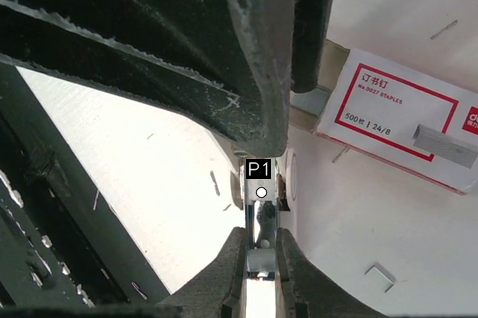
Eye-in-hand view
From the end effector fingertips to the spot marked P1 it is 1.9 cm.
